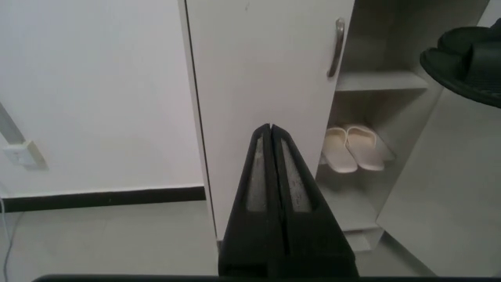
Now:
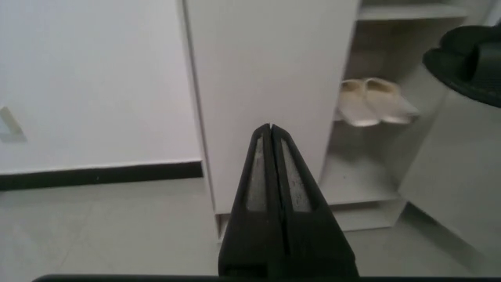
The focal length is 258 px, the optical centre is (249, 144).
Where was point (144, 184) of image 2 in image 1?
[151, 205]
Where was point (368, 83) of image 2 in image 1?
[350, 130]
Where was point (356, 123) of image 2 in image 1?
[338, 169]
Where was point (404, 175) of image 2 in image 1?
[382, 207]
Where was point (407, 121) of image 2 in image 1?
[382, 167]
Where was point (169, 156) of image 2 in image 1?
[175, 181]
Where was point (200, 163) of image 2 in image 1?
[202, 186]
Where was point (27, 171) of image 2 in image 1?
[46, 193]
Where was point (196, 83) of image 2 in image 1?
[203, 147]
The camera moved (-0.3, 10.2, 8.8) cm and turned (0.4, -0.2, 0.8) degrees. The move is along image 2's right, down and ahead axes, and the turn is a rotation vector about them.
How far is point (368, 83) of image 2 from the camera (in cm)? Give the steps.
Same point in image 1: (350, 130)
Lens distortion: small
Corrected for the turn = (350, 130) rotated by (-0.4, 0.2, -0.8) degrees = (351, 130)
Parallax in y = 130 - 83 = 47 px
Pixels from centre = 130 - 144 = -14 px
Depth = (focal length * move down - pixels from centre * move ahead) / parallax = (258 * 10.2 - (-14) * 8.8) / 47 = (2631.6 - (-123.2)) / 47 = 2754.8 / 47 = 58.6 cm
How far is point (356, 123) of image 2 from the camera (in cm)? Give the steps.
Same point in image 1: (338, 169)
Lens distortion: small
Corrected for the turn = (338, 169) rotated by (-0.4, 0.2, -0.8) degrees = (339, 170)
Parallax in y = 170 - 123 = 47 px
Pixels from centre = 170 - 144 = 26 px
Depth = (focal length * move down - pixels from centre * move ahead) / parallax = (258 * 10.2 - 26 * 8.8) / 47 = (2631.6 - 228.8) / 47 = 2402.8 / 47 = 51.1 cm
